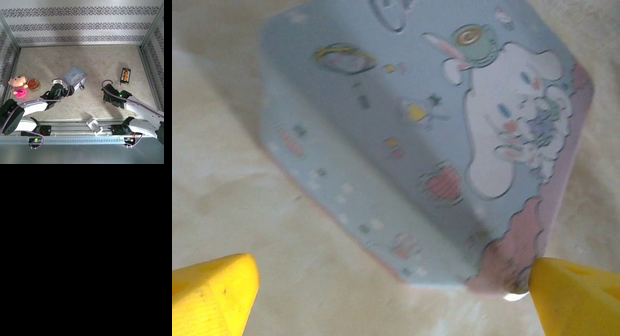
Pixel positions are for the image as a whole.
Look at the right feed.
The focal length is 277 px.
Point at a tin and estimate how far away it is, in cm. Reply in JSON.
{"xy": [410, 133], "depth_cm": 9.9}
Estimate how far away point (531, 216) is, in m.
0.112
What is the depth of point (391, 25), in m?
0.113
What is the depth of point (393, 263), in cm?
14.5
